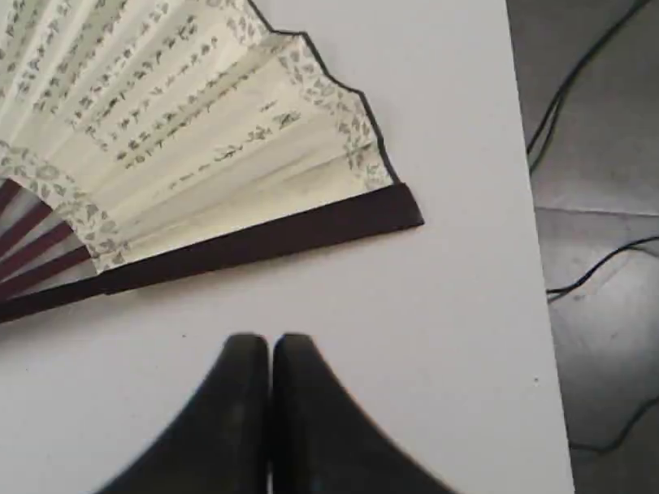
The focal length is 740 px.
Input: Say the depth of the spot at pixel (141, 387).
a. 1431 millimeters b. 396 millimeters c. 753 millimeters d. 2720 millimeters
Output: b
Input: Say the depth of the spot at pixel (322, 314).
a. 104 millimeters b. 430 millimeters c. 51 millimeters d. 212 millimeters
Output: b
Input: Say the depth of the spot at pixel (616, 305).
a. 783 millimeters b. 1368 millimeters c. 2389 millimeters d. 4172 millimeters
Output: b
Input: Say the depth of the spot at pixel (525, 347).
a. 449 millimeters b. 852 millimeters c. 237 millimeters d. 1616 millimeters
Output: a
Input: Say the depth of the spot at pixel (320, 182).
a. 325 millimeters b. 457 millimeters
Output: b
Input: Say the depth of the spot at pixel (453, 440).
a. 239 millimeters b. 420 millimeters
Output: b
